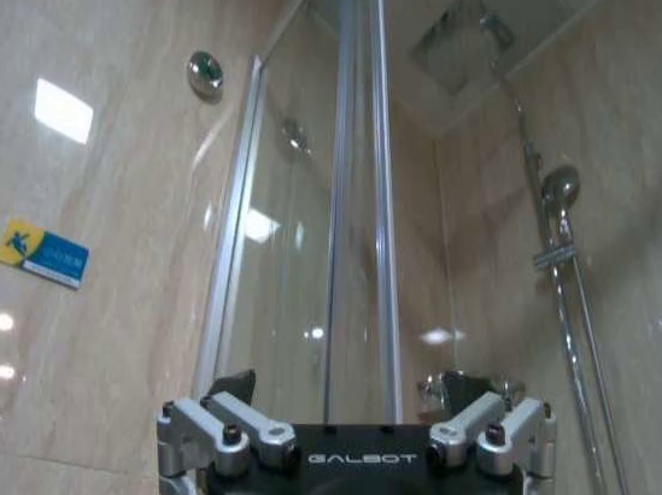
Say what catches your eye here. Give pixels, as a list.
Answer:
- shower glass [350,386]

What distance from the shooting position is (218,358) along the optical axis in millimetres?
725

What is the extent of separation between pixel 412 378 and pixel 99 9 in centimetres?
104.2

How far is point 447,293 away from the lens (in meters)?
1.37

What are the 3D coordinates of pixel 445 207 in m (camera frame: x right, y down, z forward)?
(0.439, -0.115, 1.507)

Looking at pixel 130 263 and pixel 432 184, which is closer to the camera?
pixel 130 263

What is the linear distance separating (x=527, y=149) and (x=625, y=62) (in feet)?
0.98

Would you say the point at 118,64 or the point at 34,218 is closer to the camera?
the point at 34,218

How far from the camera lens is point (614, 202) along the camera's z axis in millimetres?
1025

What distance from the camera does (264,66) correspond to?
105.4 cm

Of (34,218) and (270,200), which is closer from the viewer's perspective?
(34,218)

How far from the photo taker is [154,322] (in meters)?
0.70

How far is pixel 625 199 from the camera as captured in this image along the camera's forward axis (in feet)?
3.30

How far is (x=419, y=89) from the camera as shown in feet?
4.94

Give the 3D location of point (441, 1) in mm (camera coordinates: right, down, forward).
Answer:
(359, -599, 1274)

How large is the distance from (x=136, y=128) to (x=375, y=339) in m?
0.66

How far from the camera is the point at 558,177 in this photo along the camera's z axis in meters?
1.16

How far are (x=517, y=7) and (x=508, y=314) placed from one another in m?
0.74
